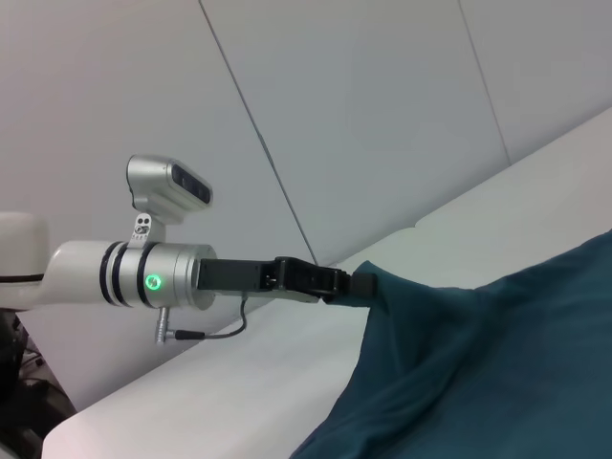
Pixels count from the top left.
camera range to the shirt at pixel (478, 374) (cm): 47.4
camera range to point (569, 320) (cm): 50.9
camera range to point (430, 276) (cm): 72.0
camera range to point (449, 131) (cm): 95.5
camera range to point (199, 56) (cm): 79.7
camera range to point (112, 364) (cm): 82.3
